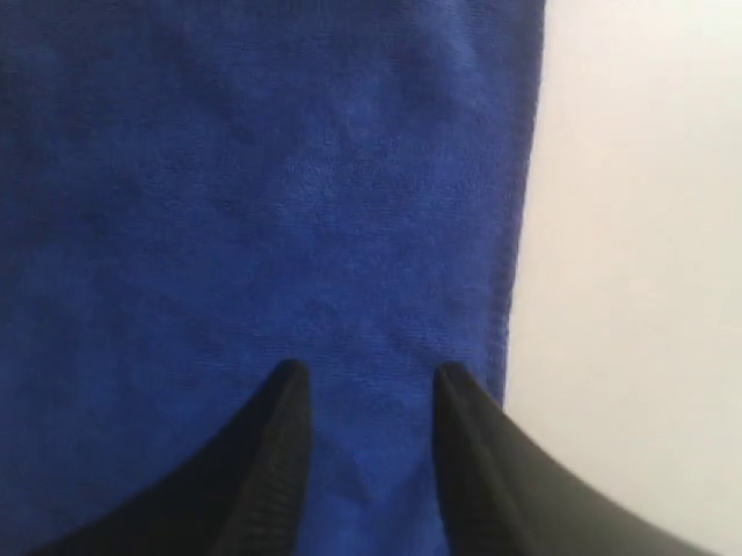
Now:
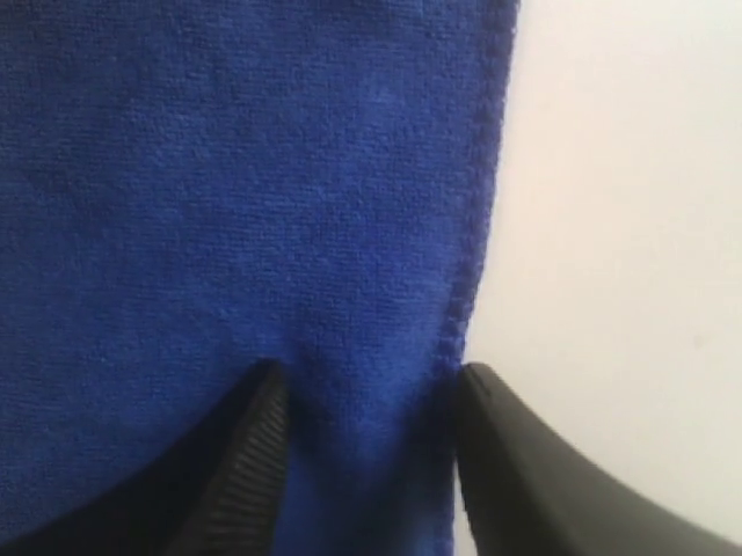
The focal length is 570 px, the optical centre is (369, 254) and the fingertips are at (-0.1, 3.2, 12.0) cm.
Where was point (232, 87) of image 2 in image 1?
[351, 151]
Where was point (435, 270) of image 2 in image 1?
[482, 278]
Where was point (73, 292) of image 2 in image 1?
[237, 284]
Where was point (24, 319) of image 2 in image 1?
[202, 301]
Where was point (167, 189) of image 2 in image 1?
[305, 216]
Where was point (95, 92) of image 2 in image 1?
[264, 150]
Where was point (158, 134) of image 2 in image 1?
[302, 180]
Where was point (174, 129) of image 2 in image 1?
[312, 176]
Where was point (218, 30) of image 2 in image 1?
[346, 115]
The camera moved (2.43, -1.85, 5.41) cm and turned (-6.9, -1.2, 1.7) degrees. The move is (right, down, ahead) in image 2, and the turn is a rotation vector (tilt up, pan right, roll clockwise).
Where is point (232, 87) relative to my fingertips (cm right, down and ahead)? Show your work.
Same point in image 1: (351, 151)
Lens distortion: small
Without the rotation = (351, 151) rotated by (6.9, 1.2, -1.7) degrees = (358, 79)
Disparity in x = 358 - 232 = 126 px
Pixels from centre = 358 - 369 = -11 px
Depth = (focal length * move right - pixels from centre * move ahead) / disparity = (570 * 2.43 - (-11) * 5.41) / 126 = (1385.1 - (-59.51)) / 126 = 1444.61 / 126 = 11.5 cm
Right of the camera = (x - centre x) * depth / focal length = (232 - 369) * 11.5 / 570 = -2.8 cm
Down from the camera = (y - centre y) * depth / focal length = (87 - 254) * 11.5 / 570 = -3.4 cm
From the fingertips = (right, down, depth) - fingertips = (-2.8, -3.4, 11.5) - (-0.1, 3.2, 12.0) = (-2.7, -6.6, -0.5) cm
Would closing now pinch that exact spot? no
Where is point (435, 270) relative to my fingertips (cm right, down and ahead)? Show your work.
Same point in image 1: (482, 278)
Lens distortion: small
Without the rotation = (482, 278) rotated by (6.9, 1.2, -1.7) degrees = (494, 206)
Disparity in y = 206 - 270 = -64 px
Pixels from centre = 206 - 254 = -48 px
Depth = (focal length * move down - pixels from centre * move ahead) / disparity = (570 * (-1.85) - (-48) * 5.41) / (-64) = (-1054.5 - (-259.68)) / (-64) = -794.82 / (-64) = 12.4 cm
Right of the camera = (x - centre x) * depth / focal length = (435 - 369) * 12.4 / 570 = 1.4 cm
Down from the camera = (y - centre y) * depth / focal length = (270 - 254) * 12.4 / 570 = 0.3 cm
From the fingertips = (right, down, depth) - fingertips = (1.4, 0.3, 12.4) - (-0.1, 3.2, 12.0) = (1.5, -2.9, 0.4) cm
Would closing now pinch that exact spot? no
